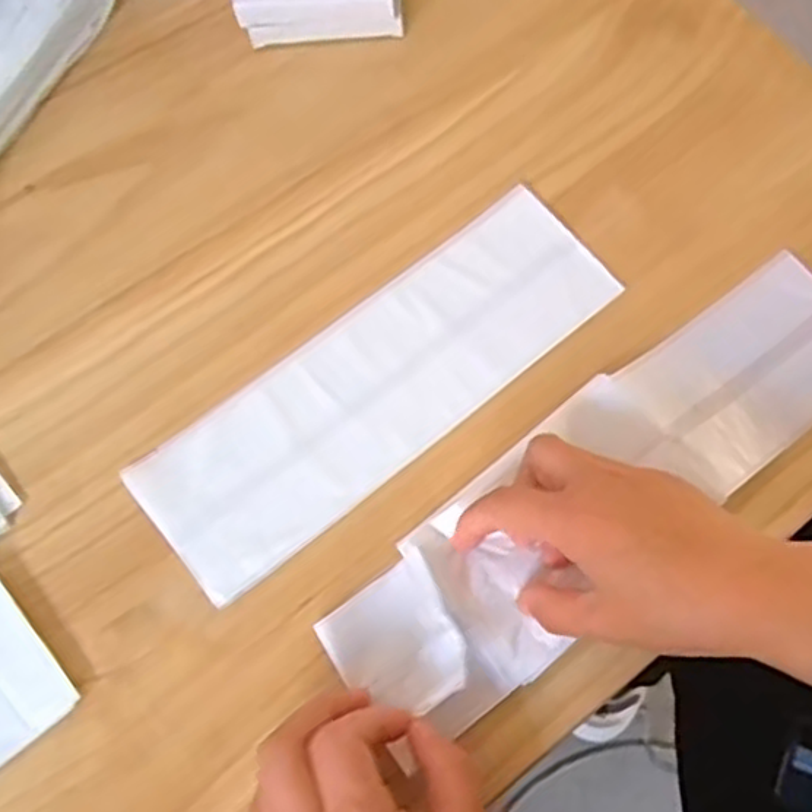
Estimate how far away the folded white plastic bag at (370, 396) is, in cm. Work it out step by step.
Endpoints: (170, 545), (580, 240)
Physical size ≈ 25.2 cm
Apparent size = sqrt((580 - 170)^2 + (545 - 240)^2) = 511 px
Focal length ≈ 890 px
Distance from the camera = focal length * physical size / apparent size = 890 * 25.2 / 511 = 43.9 cm
